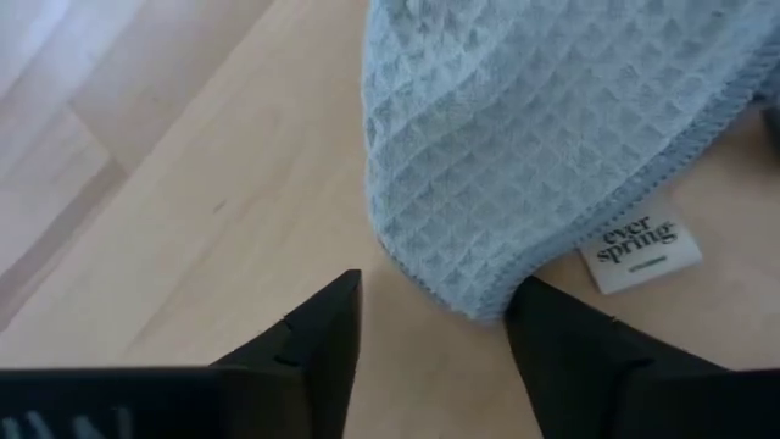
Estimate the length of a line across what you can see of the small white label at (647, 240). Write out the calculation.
True span ≈ 2.7 cm
Edges: (588, 271), (683, 223)
Span in pixels = √((683 - 588)² + (271 - 223)²) = 106 px
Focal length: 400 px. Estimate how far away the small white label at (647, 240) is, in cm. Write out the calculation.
Depth = focal length × true span / span in pixels = 400 × 2.7 / 106 = 10.2 cm
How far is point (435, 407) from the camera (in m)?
0.12
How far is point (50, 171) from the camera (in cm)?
16.3
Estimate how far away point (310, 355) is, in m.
0.06
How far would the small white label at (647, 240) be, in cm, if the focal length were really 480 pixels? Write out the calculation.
Depth = focal length × true span / span in pixels = 480 × 2.7 / 106 = 12.2 cm
